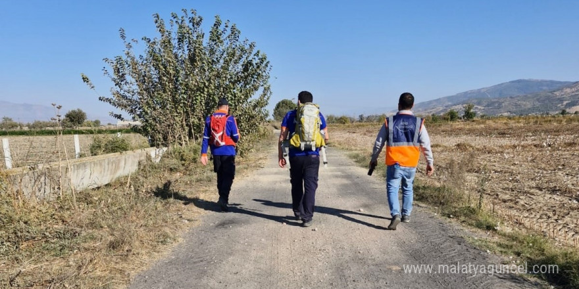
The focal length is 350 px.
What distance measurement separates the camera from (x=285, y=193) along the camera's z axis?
7.68 metres

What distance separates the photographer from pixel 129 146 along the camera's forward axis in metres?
9.97

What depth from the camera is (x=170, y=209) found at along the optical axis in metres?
5.98

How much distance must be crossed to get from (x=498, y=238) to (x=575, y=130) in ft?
108

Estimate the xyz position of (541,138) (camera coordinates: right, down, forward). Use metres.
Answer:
(17.16, -0.43, 23.75)

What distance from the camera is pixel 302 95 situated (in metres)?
5.05

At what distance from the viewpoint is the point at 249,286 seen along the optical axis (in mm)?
3348

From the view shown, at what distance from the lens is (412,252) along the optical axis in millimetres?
4152

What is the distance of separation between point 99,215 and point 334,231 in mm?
3326

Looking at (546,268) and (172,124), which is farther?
(172,124)

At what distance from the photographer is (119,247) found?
4016 mm

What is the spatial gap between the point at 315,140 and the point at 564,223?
4.34 m

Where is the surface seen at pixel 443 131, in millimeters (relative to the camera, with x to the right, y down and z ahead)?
(18295, -1606, 41594)

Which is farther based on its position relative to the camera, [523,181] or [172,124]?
[172,124]

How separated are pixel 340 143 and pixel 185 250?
19.9 meters

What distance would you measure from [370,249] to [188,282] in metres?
2.16

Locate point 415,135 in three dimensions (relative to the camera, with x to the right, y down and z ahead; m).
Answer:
(1.77, -0.12, 4.91)

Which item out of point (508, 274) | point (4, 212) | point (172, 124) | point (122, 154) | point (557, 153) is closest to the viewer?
point (508, 274)

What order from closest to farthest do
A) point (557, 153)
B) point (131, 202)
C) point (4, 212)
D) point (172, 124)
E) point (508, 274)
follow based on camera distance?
1. point (508, 274)
2. point (4, 212)
3. point (131, 202)
4. point (172, 124)
5. point (557, 153)

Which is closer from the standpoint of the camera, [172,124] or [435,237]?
[435,237]

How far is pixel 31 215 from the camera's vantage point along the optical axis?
4.51 m

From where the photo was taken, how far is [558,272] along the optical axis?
133 inches

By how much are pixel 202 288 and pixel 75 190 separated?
4338 mm
